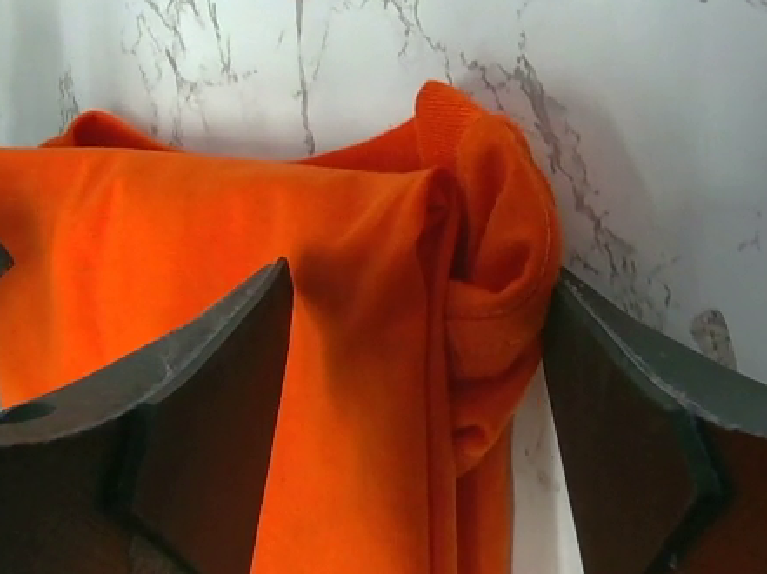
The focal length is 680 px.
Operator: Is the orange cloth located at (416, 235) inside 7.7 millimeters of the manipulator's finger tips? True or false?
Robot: false
